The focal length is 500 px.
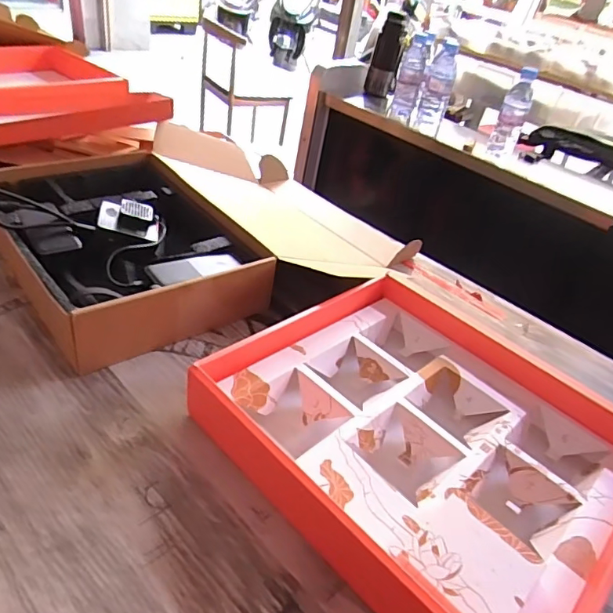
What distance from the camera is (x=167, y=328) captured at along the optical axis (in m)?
0.594

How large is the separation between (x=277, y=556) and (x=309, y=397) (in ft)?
0.531

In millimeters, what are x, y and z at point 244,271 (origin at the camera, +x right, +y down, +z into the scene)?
(-76, -43, 620)

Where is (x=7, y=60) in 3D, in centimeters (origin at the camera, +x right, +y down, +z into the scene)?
(-79.3, -65.2, 133.5)

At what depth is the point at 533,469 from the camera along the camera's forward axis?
493 millimetres

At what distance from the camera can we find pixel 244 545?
1.393 ft

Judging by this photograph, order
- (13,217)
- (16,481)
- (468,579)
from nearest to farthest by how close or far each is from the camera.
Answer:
(468,579) < (16,481) < (13,217)

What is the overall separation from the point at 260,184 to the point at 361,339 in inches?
21.80

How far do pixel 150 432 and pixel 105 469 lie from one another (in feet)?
0.178

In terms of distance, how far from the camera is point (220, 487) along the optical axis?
463 millimetres

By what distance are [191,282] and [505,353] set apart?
1.259ft

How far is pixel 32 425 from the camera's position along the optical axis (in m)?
0.487

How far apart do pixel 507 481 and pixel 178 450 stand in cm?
32.5

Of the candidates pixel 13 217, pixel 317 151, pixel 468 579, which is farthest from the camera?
pixel 317 151

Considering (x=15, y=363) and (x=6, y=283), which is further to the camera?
(x=6, y=283)

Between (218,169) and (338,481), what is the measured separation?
2.548 ft

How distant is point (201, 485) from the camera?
46.2 centimetres

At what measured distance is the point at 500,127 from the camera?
1077 mm

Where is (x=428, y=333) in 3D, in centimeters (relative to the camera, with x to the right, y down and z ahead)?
(15.9, 3.5, 65.8)

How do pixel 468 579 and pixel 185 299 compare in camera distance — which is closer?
pixel 468 579

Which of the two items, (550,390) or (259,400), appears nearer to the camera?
(259,400)

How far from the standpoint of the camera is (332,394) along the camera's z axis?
52.0cm

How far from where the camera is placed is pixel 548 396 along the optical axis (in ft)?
1.897
